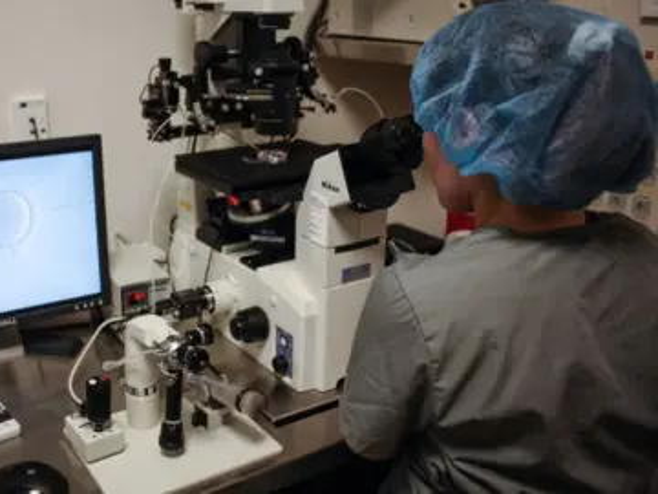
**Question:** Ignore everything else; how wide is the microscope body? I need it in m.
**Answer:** 0.32 m

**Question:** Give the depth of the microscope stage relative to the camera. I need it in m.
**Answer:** 1.96 m

